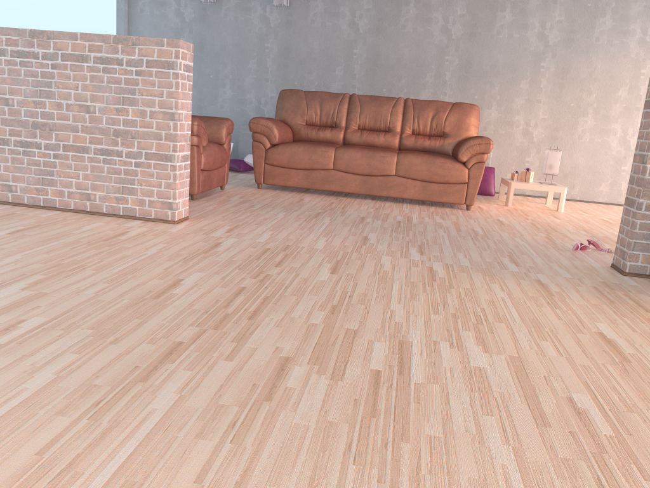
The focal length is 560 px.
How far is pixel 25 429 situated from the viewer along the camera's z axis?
120cm

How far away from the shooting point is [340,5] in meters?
6.45

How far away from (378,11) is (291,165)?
2484 millimetres

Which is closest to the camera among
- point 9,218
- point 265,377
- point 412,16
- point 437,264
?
point 265,377

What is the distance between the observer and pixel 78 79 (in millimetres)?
3297

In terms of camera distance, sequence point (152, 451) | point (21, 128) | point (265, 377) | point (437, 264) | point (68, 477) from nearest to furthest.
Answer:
point (68, 477) < point (152, 451) < point (265, 377) < point (437, 264) < point (21, 128)

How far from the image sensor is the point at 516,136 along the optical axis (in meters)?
6.45

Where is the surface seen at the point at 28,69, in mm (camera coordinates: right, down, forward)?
(-1756, -1031, 3331)

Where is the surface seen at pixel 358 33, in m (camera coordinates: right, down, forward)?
(0.39, -2.42, 6.48)

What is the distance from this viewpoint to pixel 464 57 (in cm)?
636

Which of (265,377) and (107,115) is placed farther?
(107,115)

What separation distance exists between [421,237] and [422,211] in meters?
1.17

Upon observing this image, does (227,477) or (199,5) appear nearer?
(227,477)

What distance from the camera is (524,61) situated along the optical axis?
6.28 meters

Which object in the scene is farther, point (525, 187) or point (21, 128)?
point (525, 187)

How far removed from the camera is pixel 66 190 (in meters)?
3.45

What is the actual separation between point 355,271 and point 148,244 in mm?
1064

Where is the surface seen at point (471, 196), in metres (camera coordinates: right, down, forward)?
(1.29, -0.42, 4.96)

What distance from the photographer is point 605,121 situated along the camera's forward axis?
627 cm

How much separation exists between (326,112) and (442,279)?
3432 millimetres

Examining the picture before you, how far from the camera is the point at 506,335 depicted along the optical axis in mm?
2002

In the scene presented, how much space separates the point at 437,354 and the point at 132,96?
7.92 feet

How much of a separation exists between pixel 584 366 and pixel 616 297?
988 mm
